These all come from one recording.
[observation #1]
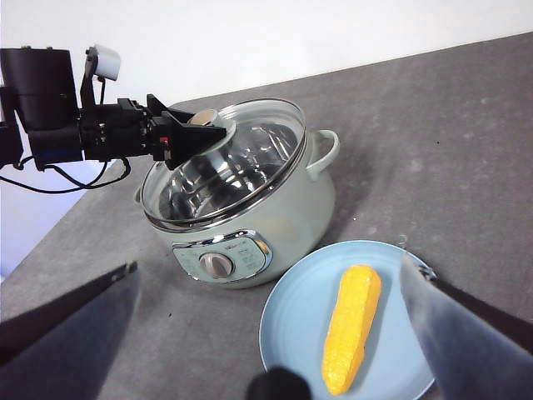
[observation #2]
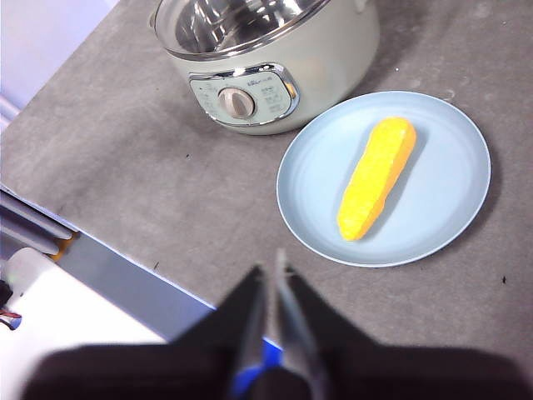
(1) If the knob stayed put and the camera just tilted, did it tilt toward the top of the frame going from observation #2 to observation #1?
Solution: Yes
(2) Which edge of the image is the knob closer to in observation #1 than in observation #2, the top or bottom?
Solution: Bottom
